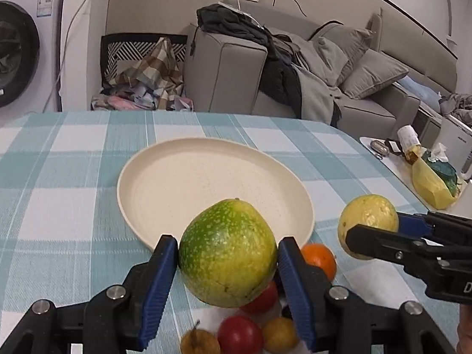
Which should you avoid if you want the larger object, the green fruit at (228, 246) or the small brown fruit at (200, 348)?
the small brown fruit
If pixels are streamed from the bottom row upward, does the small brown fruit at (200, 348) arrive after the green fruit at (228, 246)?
no
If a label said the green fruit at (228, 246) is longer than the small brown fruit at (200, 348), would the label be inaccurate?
no
